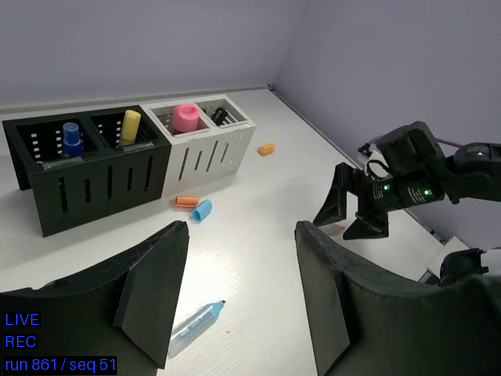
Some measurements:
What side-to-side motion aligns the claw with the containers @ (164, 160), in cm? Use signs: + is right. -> -13.2
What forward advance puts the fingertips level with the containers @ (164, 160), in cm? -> 26.2
